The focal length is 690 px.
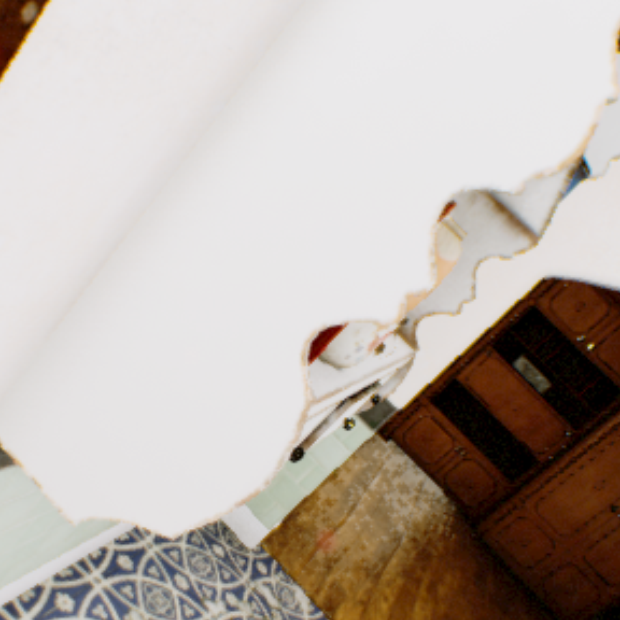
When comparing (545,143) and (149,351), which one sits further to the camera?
(149,351)

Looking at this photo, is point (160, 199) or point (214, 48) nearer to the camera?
point (214, 48)

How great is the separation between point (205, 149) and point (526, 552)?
22.6 ft

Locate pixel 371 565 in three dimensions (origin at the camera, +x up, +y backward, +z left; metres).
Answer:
(-1.79, -4.61, -0.42)

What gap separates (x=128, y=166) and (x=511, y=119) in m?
0.45

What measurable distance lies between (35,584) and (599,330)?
6055mm

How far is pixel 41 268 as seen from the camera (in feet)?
2.87

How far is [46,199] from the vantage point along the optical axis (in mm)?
784

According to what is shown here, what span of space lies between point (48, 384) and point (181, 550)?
2.36 metres

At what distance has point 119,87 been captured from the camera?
75 cm

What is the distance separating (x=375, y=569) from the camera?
461 centimetres

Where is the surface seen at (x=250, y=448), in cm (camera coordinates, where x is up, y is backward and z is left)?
(-20, -94, 9)

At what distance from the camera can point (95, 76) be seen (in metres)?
0.71

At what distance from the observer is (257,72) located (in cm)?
94

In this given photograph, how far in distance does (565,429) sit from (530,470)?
0.53 m

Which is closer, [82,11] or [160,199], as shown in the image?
[82,11]

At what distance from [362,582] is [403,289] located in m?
3.86

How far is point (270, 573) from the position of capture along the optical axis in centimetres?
355

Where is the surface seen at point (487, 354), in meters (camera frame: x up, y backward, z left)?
(-0.51, -7.24, -1.77)

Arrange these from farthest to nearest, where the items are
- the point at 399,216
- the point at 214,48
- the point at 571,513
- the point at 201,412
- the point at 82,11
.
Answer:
the point at 571,513, the point at 201,412, the point at 399,216, the point at 214,48, the point at 82,11

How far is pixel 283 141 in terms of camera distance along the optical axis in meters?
0.93

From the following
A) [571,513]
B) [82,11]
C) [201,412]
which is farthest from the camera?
[571,513]

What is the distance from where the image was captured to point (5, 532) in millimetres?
1582
